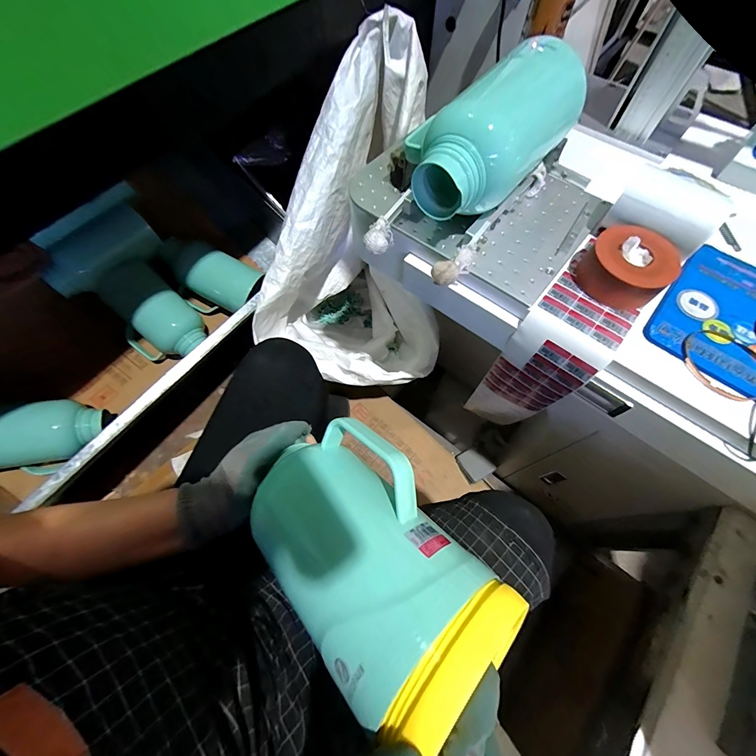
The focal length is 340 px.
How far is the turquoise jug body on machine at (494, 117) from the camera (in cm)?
43.7
